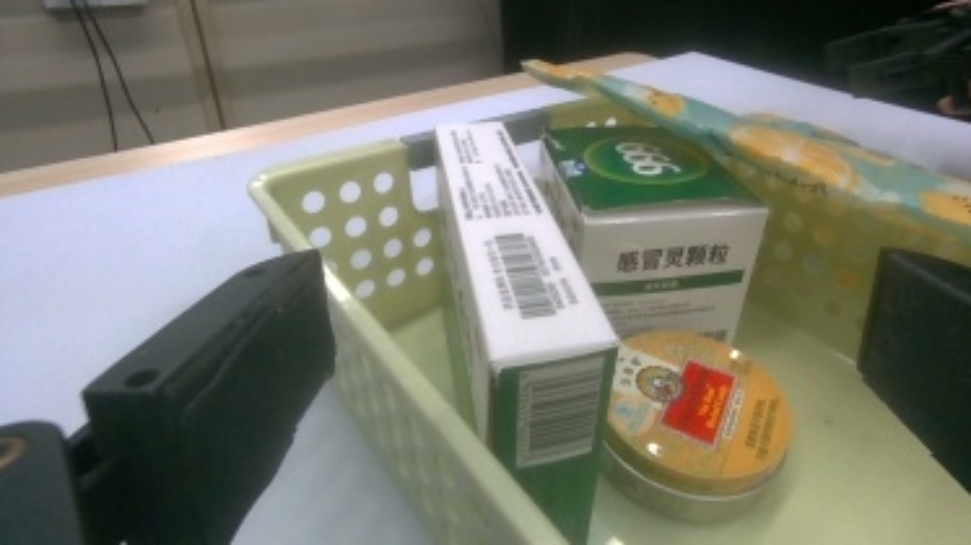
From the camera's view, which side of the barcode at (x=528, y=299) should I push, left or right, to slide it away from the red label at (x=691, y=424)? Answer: right
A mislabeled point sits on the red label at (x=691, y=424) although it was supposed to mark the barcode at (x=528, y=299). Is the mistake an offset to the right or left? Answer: right
